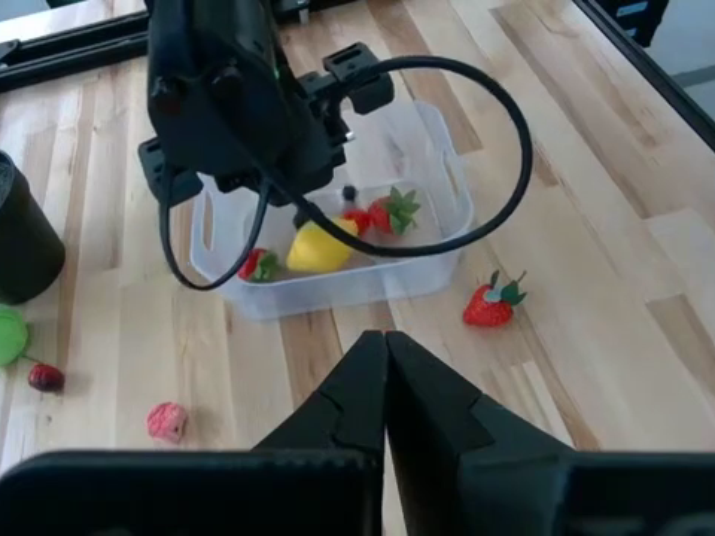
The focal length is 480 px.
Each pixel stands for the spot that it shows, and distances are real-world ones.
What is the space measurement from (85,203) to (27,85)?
251 mm

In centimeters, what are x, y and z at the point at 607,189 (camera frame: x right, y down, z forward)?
(21.0, -6.6, 40.8)

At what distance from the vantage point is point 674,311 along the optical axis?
0.34 metres

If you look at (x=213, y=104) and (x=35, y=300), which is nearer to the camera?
(x=213, y=104)

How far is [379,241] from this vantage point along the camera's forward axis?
0.40 meters

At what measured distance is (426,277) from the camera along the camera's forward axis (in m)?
0.35

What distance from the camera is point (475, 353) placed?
1.126 feet

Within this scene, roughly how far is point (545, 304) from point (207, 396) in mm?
257

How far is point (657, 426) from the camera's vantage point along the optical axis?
30.5cm

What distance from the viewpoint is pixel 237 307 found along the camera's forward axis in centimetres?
38.2

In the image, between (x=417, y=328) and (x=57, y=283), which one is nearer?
(x=417, y=328)

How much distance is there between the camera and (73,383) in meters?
0.36

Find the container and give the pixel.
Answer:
(441, 155)

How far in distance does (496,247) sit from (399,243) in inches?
3.05

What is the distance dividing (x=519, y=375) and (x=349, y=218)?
179mm

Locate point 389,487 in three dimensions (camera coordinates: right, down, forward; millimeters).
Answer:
(20, 138, 301)

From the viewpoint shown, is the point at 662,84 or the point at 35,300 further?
the point at 662,84

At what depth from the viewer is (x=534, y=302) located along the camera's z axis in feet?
1.18
